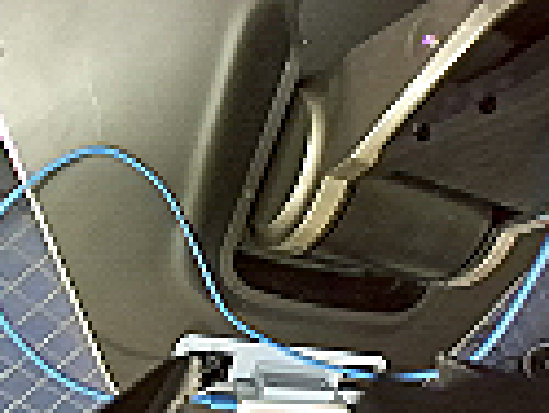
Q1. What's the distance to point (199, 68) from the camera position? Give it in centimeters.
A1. 28.2 centimeters

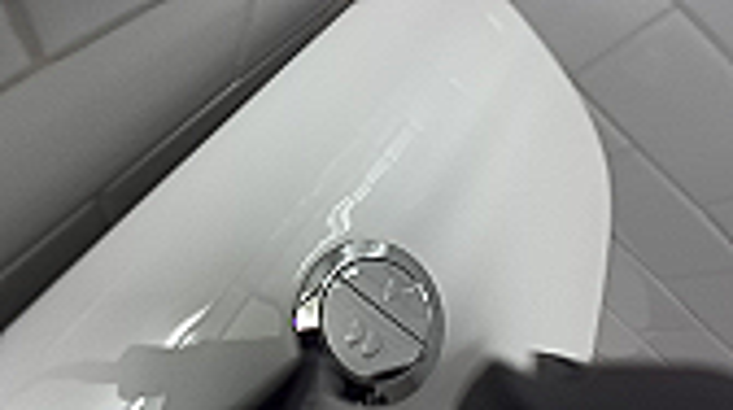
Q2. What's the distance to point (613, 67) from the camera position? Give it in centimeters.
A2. 28.8 centimeters

